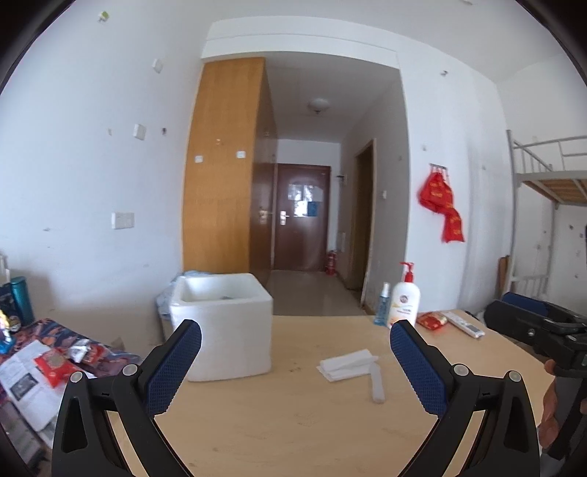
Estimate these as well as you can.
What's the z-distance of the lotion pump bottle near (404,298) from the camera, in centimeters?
approx. 54.2 centimeters
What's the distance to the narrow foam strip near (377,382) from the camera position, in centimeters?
approx. 35.9 centimeters
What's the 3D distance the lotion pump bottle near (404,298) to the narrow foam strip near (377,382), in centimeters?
approx. 26.0 centimeters
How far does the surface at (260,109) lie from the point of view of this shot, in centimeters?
approx. 167.0 centimeters
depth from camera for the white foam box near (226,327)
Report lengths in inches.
approx. 13.6 inches
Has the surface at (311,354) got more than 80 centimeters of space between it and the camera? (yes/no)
no
